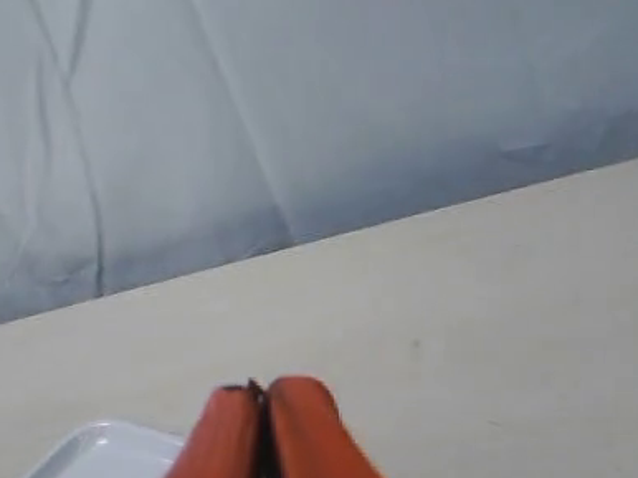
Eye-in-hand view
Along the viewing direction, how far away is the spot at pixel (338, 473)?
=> 3.5 inches
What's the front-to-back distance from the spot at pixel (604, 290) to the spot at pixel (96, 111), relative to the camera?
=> 8.2 inches
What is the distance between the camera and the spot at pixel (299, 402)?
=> 4.2 inches
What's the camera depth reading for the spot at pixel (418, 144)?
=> 28.9 inches
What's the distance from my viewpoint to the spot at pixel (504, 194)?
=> 26.9 inches
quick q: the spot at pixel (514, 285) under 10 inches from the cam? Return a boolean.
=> false
